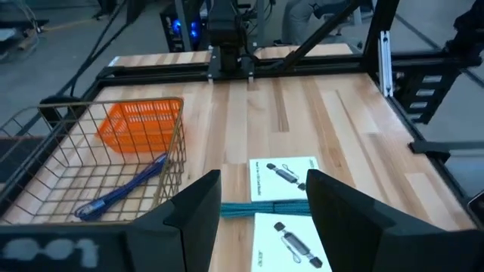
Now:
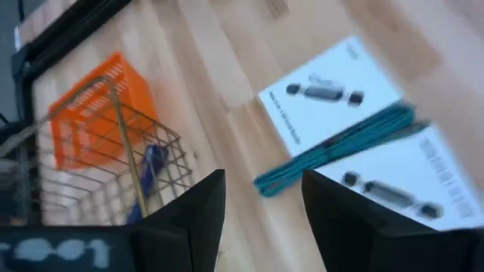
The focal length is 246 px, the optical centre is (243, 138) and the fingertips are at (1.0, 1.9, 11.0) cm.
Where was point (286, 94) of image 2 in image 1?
[266, 167]
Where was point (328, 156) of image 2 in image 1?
[273, 209]
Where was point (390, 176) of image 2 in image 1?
[302, 234]
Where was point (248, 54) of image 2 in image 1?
[254, 139]
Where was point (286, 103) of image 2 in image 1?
[263, 171]
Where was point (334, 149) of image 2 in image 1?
[278, 206]
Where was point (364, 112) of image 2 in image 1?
[304, 195]
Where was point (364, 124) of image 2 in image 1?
[301, 201]
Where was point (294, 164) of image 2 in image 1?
[250, 205]
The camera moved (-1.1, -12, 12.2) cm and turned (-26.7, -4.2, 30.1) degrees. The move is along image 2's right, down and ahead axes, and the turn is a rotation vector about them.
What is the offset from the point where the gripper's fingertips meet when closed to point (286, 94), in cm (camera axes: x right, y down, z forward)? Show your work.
In image 1: (266, 167)
Lens distortion: small
Corrected for the turn = (266, 167) rotated by (26.7, 4.2, -30.1) degrees = (267, 31)
Parallax in y = 31 - 94 = -63 px
Pixels from centre = 31 - 138 = -107 px
Depth = (focal length * move down - pixels from centre * move ahead) / parallax = (246 * (-12) - (-107) * 12.2) / (-63) = (-2952 - (-1305.4)) / (-63) = -1646.6 / (-63) = 26.1 cm
Right of the camera = (x - centre x) * depth / focal length = (286 - 243) * 26.1 / 246 = 4.6 cm
Down from the camera = (y - centre y) * depth / focal length = (94 - 138) * 26.1 / 246 = -4.7 cm
Offset = (right, down, depth) - fingertips = (4.6, -4.7, 26.1) - (1.0, 1.9, 11.0) = (3.6, -6.6, 15.1) cm
Between the fingers? no
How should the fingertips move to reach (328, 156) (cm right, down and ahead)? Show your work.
In image 1: (273, 209)
Lens distortion: small
Corrected for the turn = (273, 209) rotated by (26.7, 4.2, -30.1) degrees = (293, 68)
Parallax in y = 68 - 156 = -88 px
Pixels from centre = 68 - 138 = -70 px
Depth = (focal length * move down - pixels from centre * move ahead) / parallax = (246 * (-12) - (-70) * 12.2) / (-88) = (-2952 - (-854)) / (-88) = -2098 / (-88) = 23.8 cm
Right of the camera = (x - centre x) * depth / focal length = (328 - 243) * 23.8 / 246 = 8.2 cm
Down from the camera = (y - centre y) * depth / focal length = (156 - 138) * 23.8 / 246 = 1.7 cm
Offset = (right, down, depth) - fingertips = (8.2, 1.7, 23.8) - (1.0, 1.9, 11.0) = (7.2, -0.2, 12.8) cm
Between the fingers? no
